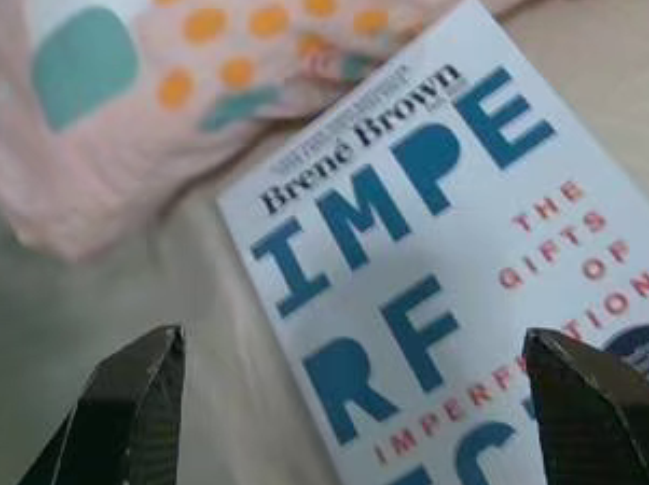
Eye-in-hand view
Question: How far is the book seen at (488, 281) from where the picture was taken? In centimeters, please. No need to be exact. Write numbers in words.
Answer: thirty-two centimetres

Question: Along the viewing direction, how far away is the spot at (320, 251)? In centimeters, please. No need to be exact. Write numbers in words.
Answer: thirty-six centimetres

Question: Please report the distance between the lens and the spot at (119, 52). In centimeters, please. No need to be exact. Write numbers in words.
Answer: thirty-five centimetres

